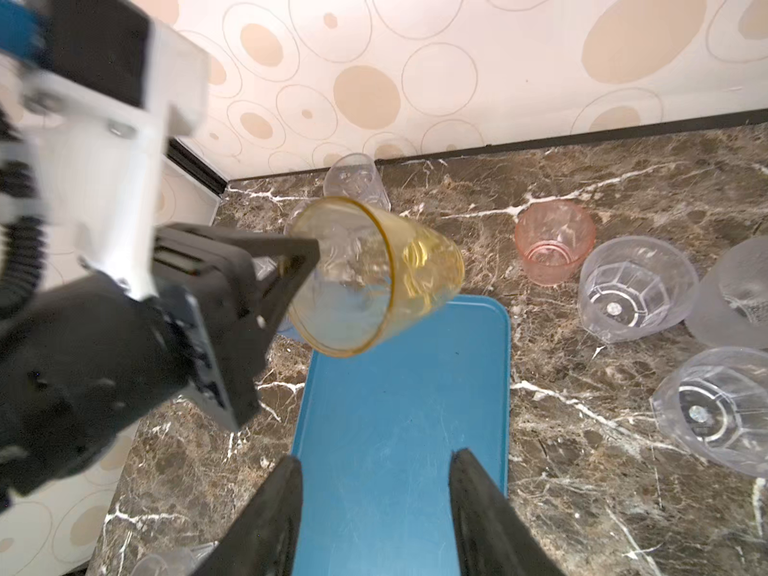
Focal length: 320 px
Input: After going 80 mm forward, am I still short of the frosted grey tumbler at (739, 404)? (Y/N)
Output: Y
Input: State the lateral offset of the frosted grey tumbler at (739, 404) with respect to the gripper tips. Answer in mm. Count left as positive.
Output: -336
